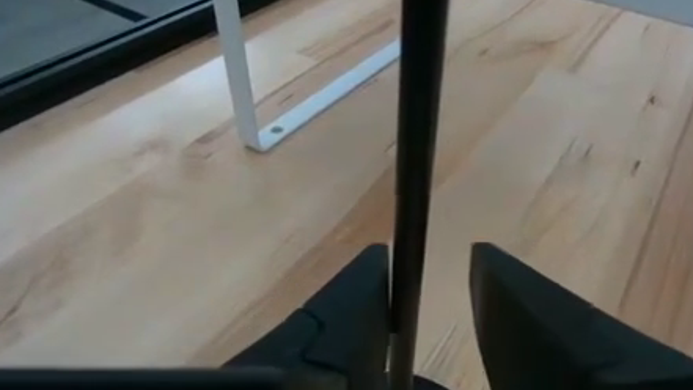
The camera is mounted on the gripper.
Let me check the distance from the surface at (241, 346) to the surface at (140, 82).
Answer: 22.3 cm
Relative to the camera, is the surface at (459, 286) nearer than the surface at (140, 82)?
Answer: yes
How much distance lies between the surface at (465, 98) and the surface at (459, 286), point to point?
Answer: 16.3 cm
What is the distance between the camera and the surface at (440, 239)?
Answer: 24.3 cm
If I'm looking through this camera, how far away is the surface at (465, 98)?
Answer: 34.1 cm
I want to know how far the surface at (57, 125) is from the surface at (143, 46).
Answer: 8.8 cm
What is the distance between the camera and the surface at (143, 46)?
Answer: 36.7 cm
